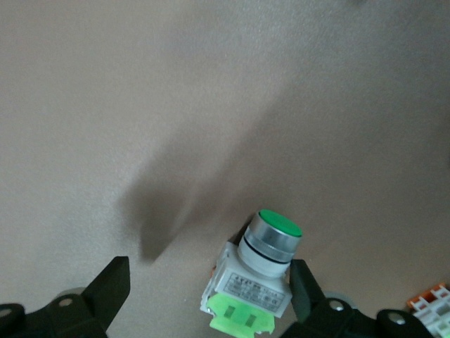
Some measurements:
green button (x, y): (256,271)
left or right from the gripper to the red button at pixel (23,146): no red button in this image
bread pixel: not in the image
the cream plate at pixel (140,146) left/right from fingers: can't see any cream plate
